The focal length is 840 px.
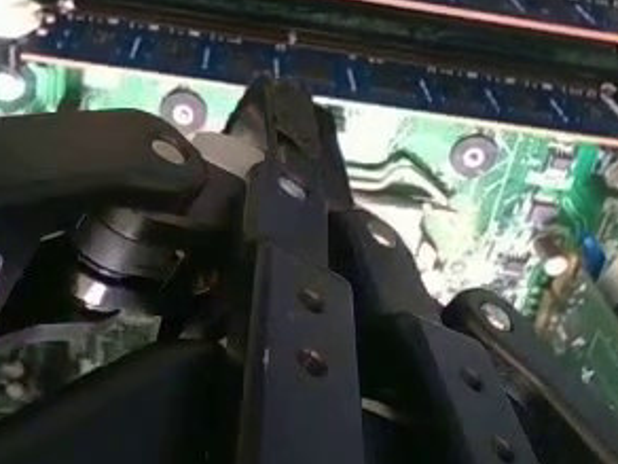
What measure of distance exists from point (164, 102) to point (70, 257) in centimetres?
10.6

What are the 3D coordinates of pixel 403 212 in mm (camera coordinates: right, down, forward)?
(24, -5, 222)

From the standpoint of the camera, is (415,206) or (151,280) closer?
(151,280)

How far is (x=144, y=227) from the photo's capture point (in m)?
0.103

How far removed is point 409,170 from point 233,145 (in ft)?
0.309

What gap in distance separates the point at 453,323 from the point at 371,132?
4.06 inches

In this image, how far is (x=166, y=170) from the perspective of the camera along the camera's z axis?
0.345ft

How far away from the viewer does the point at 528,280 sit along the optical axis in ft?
0.786

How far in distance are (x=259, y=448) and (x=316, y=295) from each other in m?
0.027

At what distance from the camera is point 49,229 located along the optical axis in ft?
0.314

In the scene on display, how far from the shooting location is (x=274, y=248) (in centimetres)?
9.7

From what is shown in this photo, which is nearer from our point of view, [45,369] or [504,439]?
[504,439]

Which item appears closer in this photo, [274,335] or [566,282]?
[274,335]

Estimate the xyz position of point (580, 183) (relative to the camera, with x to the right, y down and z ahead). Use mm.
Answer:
(71, -13, 223)

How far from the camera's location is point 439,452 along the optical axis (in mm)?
84

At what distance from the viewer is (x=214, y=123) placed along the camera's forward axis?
8.19 inches

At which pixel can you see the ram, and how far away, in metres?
(326,70), 0.179 metres

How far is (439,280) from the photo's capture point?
23.7cm
